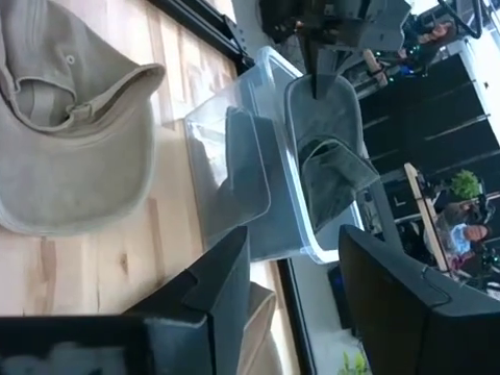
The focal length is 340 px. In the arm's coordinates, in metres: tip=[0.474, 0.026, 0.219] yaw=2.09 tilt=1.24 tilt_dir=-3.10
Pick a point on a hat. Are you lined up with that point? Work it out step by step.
Hat: pixel (60, 92)
Going straight down, the gripper lands at: (5, 341)
Error right in the image ≈ -0.046 m (measured in the arm's xy plane; from this camera angle, the point appears right of the landing spot)
Error up in the image ≈ 0.193 m
Image right, in the arm's axes = (cos(yaw), sin(yaw)) = (cos(2.09), sin(2.09)) = (-0.496, 0.868)
Image up, in the arm's axes = (-sin(yaw), cos(yaw)) = (-0.868, -0.496)
Move = error right × image right + error up × image up = -0.046 × (-0.496, 0.868) + 0.193 × (-0.868, -0.496) = (-0.145, -0.136) m
Target = tip + move = (0.474, 0.026) + (-0.145, -0.136) = (0.329, -0.110) m
Distance to move = √((-0.145)² + (-0.136)²) = 0.199 m
Lined up (within 0.02 m)? 0.199 ≥ 0.02, so no
